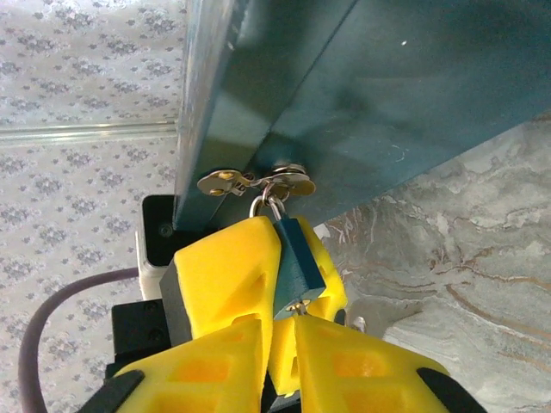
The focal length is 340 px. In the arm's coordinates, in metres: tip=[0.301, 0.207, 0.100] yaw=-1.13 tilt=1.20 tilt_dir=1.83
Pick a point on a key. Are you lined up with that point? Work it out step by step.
Key: pixel (298, 307)
Going straight down, the gripper lands at: (494, 274)
Gap right in the image ≈ -0.007 m
Gap up in the image ≈ 0.002 m
Image right, in the arm's axes = (cos(yaw), sin(yaw)) = (cos(-1.13), sin(-1.13)) = (0.427, -0.904)
Image up, in the arm's axes = (-sin(yaw), cos(yaw)) = (0.904, 0.427)
Move = gap right × image right + gap up × image up = -0.007 × (0.427, -0.904) + 0.002 × (0.904, 0.427) = (-0.001, 0.007) m
Goal = tip + move = (0.301, 0.207) + (-0.001, 0.007) = (0.300, 0.214) m
Distance to move = √((-0.001)² + 0.007²) = 0.007 m
Lined up (within 0.02 m)? 0.007 < 0.02, so yes
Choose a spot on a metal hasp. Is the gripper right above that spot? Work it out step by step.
Metal hasp: pixel (257, 182)
Going straight down, the gripper lands at: (494, 274)
Gap right in the image ≈ -0.026 m
Gap up in the image ≈ 0.038 m
Image right, in the arm's axes = (cos(yaw), sin(yaw)) = (cos(-1.13), sin(-1.13)) = (0.427, -0.904)
Image up, in the arm's axes = (-sin(yaw), cos(yaw)) = (0.904, 0.427)
Move = gap right × image right + gap up × image up = -0.026 × (0.427, -0.904) + 0.038 × (0.904, 0.427) = (0.023, 0.040) m
Goal = tip + move = (0.301, 0.207) + (0.023, 0.040) = (0.324, 0.247) m
Distance to move = √(0.023² + 0.040²) = 0.046 m
Lined up (within 0.02 m)? 0.046 ≥ 0.02, so no
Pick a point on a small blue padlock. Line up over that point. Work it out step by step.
Small blue padlock: pixel (297, 258)
Going straight down, the gripper lands at: (494, 274)
Gap right in the image ≈ -0.008 m
Gap up in the image ≈ 0.018 m
Image right, in the arm's axes = (cos(yaw), sin(yaw)) = (cos(-1.13), sin(-1.13)) = (0.427, -0.904)
Image up, in the arm's axes = (-sin(yaw), cos(yaw)) = (0.904, 0.427)
Move = gap right × image right + gap up × image up = -0.008 × (0.427, -0.904) + 0.018 × (0.904, 0.427) = (0.013, 0.015) m
Goal = tip + move = (0.301, 0.207) + (0.013, 0.015) = (0.314, 0.222) m
Distance to move = √(0.013² + 0.015²) = 0.01985 m
Already lined up (within 0.02 m)? 0.01985 < 0.02, so yes
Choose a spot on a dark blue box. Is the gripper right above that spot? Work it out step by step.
Dark blue box: pixel (370, 86)
Going straight down, the gripper lands at: (494, 274)
Gap right in the image ≈ 0.019 m (measured in the arm's xy plane; from this camera angle, the point appears left of the landing spot)
Gap up in the image ≈ 0.064 m
Image right, in the arm's axes = (cos(yaw), sin(yaw)) = (cos(-1.13), sin(-1.13)) = (0.427, -0.904)
Image up, in the arm's axes = (-sin(yaw), cos(yaw)) = (0.904, 0.427)
Move = gap right × image right + gap up × image up = 0.019 × (0.427, -0.904) + 0.064 × (0.904, 0.427) = (0.066, 0.010) m
Goal = tip + move = (0.301, 0.207) + (0.066, 0.010) = (0.367, 0.217) m
Distance to move = √(0.066² + 0.010²) = 0.067 m
Lined up (within 0.02 m)? 0.067 ≥ 0.02, so no
